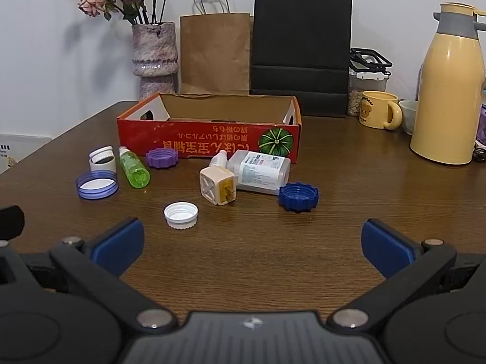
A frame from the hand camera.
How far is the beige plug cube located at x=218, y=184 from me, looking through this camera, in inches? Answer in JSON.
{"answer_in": 16.9}

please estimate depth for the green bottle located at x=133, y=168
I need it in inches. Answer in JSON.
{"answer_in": 18.6}

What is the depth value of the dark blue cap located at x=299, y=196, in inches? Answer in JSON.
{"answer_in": 17.2}

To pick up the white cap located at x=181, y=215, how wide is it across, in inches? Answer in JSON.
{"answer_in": 1.6}

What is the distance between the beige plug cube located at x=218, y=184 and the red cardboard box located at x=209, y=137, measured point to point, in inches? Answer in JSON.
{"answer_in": 6.1}

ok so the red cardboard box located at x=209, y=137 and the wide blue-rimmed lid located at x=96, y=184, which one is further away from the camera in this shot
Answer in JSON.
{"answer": "red cardboard box"}

